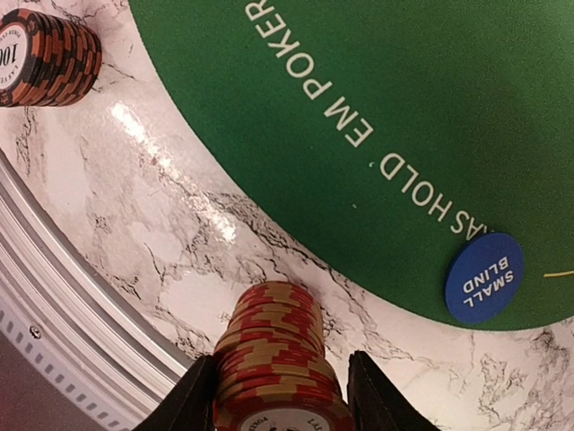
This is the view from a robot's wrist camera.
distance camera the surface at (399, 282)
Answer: 129 millimetres.
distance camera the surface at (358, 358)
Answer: 87 millimetres.
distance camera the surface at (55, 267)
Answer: 139 millimetres.
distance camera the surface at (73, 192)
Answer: 127 millimetres.
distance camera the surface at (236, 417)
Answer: 68 millimetres.
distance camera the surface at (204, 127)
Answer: 115 millimetres.
